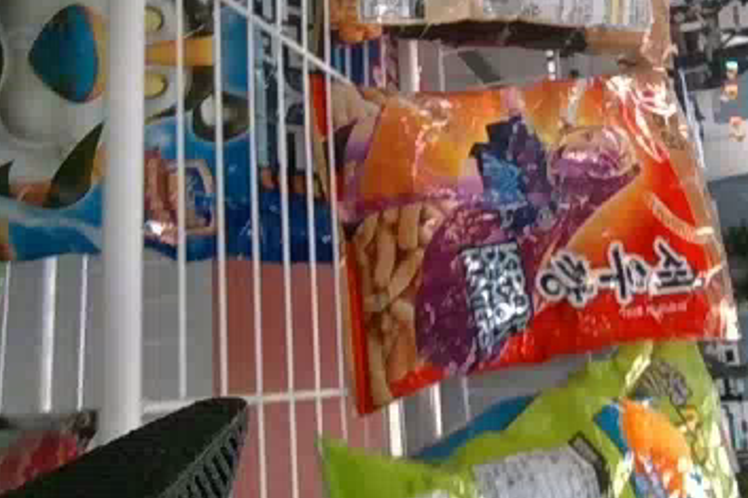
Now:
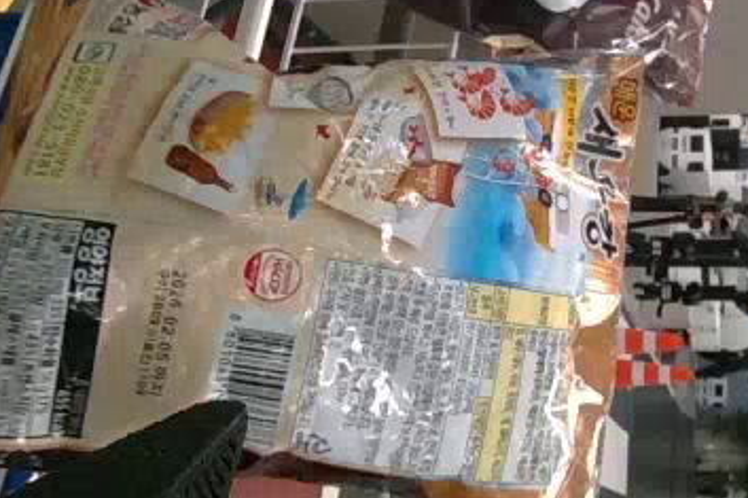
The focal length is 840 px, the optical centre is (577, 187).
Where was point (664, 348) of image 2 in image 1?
hidden
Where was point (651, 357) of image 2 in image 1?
hidden
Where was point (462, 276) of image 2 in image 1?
out of view
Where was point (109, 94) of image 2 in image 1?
out of view
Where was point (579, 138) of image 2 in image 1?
out of view
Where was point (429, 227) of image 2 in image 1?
out of view
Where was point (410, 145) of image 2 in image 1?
out of view
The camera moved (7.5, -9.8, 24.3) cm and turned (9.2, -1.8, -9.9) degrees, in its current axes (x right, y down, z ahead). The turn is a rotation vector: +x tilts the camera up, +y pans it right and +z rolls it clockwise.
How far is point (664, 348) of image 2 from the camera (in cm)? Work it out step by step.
Same point in image 1: hidden, so can't triangulate
Estimated depth ≈ 501.2 cm
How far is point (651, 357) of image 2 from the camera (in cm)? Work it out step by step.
Same point in image 1: hidden, so can't triangulate
Estimated depth ≈ 503.6 cm
